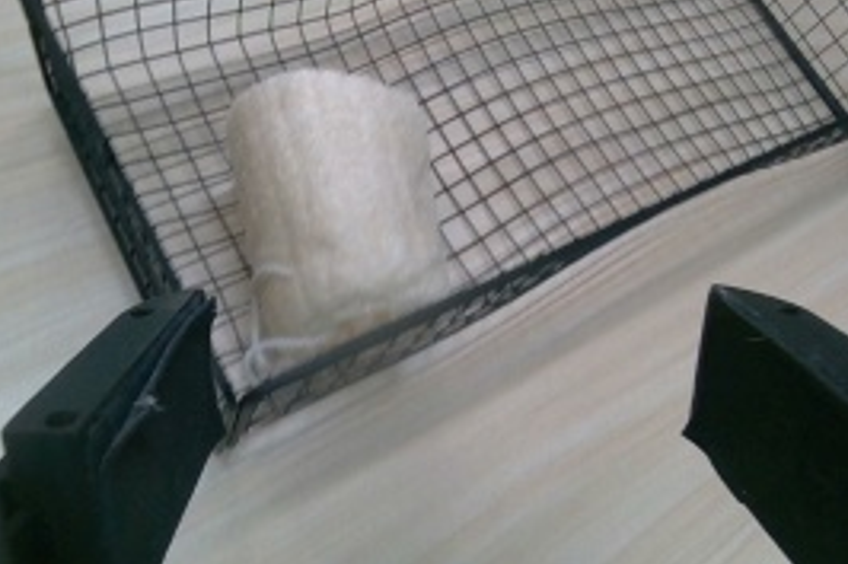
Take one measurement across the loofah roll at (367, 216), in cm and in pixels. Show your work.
Real size: about 5.6 cm
Opposite edges: (247, 227), (434, 210)
Size in the image = sqrt((434 - 247)^2 + (227 - 210)^2) = 188 px
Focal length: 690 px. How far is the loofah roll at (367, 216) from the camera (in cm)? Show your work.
Distance from the camera = focal length * real size / size in the image = 690 * 5.6 / 188 = 20.6 cm
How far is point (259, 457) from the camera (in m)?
0.23
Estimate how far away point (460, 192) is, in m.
0.29
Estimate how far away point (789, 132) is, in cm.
35.5
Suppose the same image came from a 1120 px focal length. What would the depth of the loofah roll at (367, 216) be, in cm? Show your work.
Distance from the camera = focal length * real size / size in the image = 1120 * 5.6 / 188 = 33.4 cm
